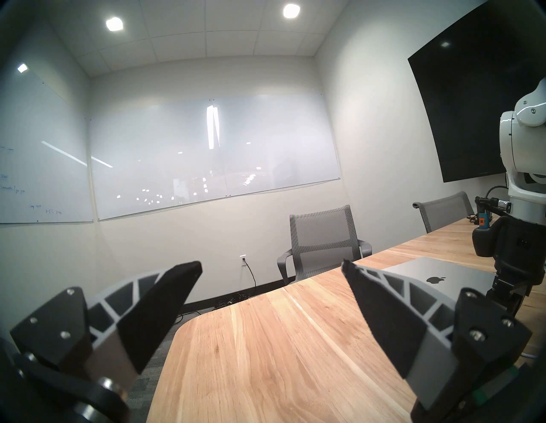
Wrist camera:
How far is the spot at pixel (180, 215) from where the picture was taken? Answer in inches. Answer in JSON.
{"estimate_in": 87.5}

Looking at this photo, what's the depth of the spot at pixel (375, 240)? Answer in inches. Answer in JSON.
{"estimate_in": 91.8}

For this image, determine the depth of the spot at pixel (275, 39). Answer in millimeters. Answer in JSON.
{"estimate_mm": 2394}

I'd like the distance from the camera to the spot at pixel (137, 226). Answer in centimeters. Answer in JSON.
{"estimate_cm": 211.0}

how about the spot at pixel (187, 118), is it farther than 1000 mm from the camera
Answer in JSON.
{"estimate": true}

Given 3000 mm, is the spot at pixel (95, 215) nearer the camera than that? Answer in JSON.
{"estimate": true}

